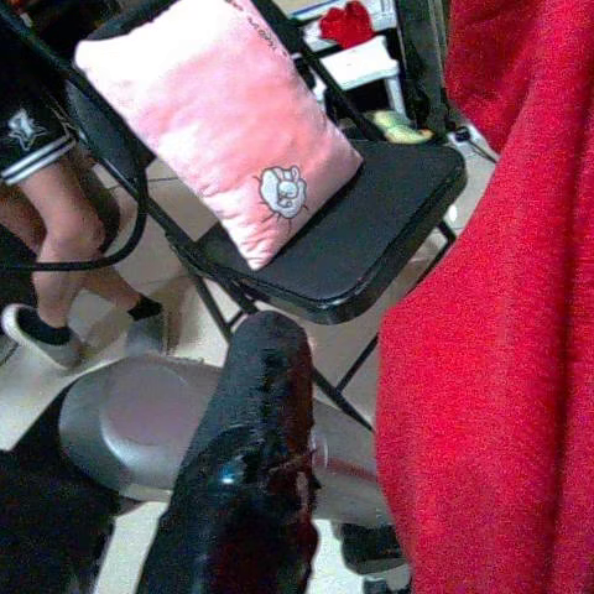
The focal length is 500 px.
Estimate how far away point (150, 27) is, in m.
0.704
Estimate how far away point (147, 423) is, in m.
0.300
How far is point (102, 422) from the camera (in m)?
0.287
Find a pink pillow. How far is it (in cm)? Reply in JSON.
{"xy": [202, 81], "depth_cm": 69.9}
